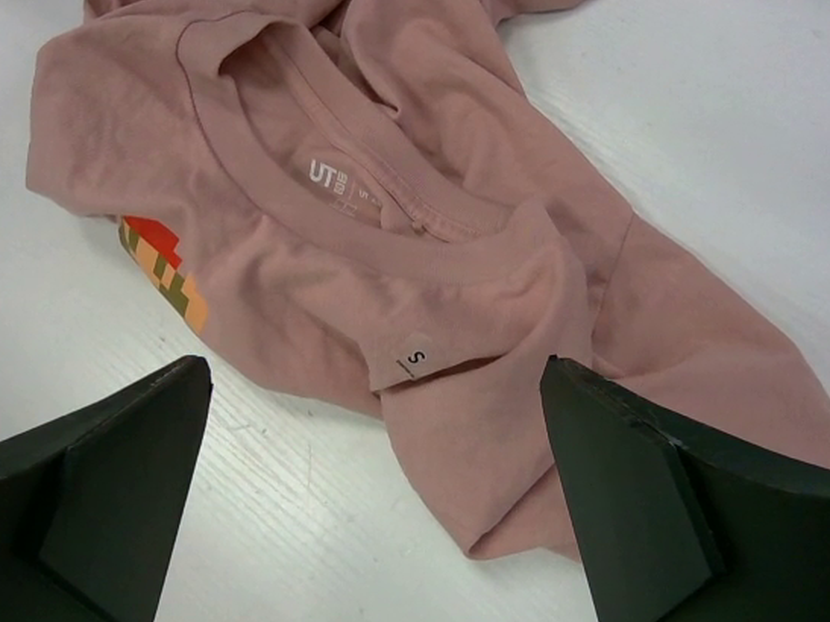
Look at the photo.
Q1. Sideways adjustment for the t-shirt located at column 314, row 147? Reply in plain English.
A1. About 2.9 centimetres left, I think.

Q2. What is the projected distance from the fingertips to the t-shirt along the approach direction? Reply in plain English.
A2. 15.9 centimetres.

